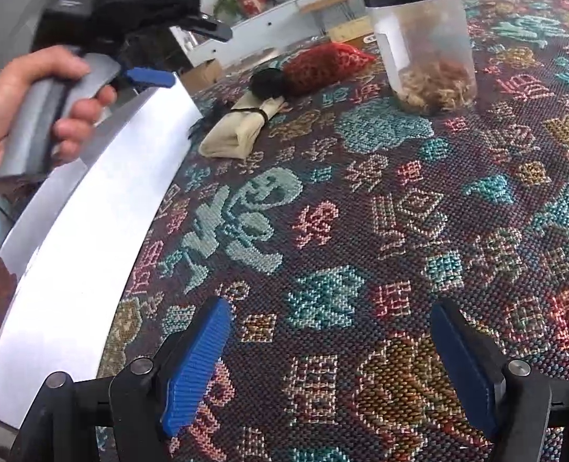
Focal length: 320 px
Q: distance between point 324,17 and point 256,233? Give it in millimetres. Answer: 2844 mm
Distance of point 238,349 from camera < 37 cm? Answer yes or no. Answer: Yes
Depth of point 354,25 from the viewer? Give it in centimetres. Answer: 47.0 cm
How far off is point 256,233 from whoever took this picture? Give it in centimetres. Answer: 25.7 cm
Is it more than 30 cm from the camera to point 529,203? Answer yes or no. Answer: No
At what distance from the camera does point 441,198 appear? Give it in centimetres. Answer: 18.9 cm
